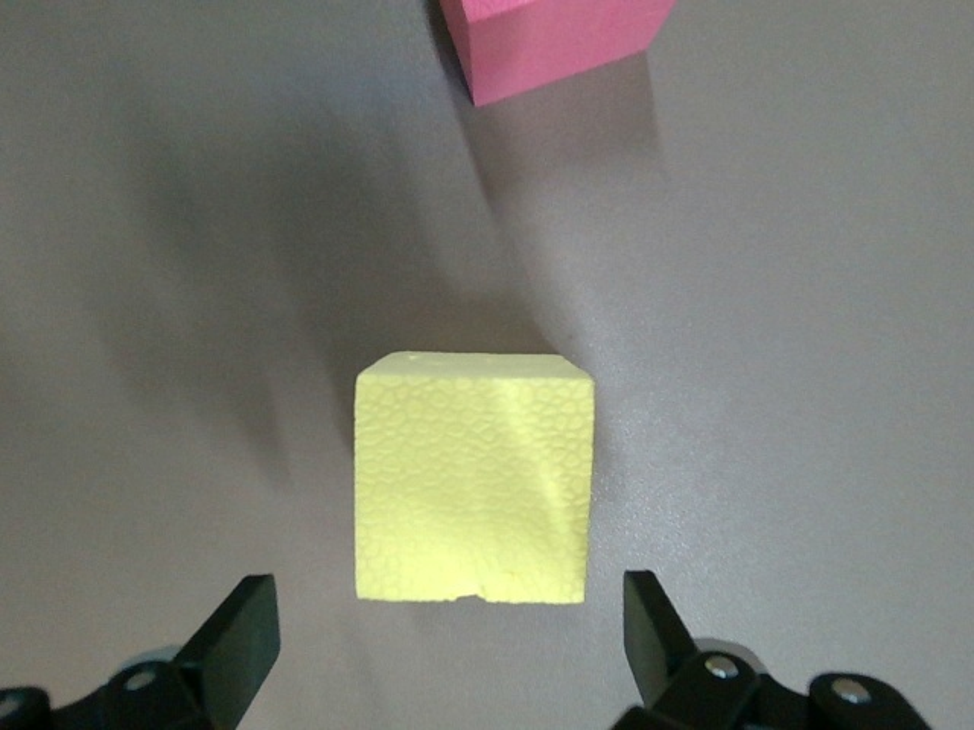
Input: For the gripper to line itself up with the pink block at (519, 46), does it need to move left or right?
Output: right
Input: Looking at the frame, which way is the pink block at (519, 46) from the yellow block at (472, 441), up or down?
Output: up
